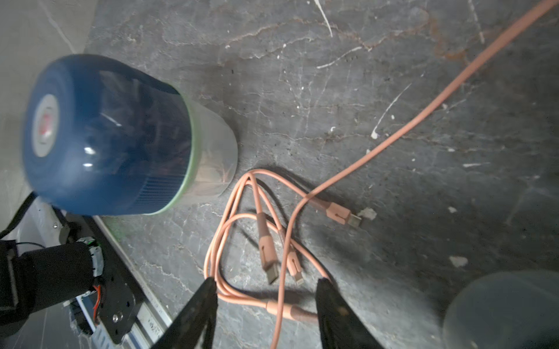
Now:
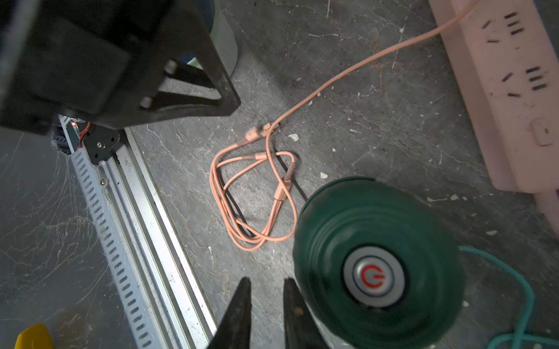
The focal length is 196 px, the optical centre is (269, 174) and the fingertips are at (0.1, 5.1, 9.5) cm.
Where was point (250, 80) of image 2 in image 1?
[264, 160]
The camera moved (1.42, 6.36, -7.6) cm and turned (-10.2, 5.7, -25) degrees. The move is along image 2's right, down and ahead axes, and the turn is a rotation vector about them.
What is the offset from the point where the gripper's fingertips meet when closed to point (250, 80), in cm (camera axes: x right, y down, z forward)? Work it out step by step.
Same point in image 1: (264, 160)
Lens distortion: small, but non-square pixels can throw off triangulation
Depth ≈ 23.8 cm
Right of the camera ≈ -2.3 cm
Down from the camera ≈ -10.7 cm
From the fingertips = (right, down, depth) − fingertips = (-2.3, -10.7, 23.8) − (0.1, 5.1, 9.5) = (-2.4, -15.8, 14.3) cm
Would closing now pinch that exact spot? no
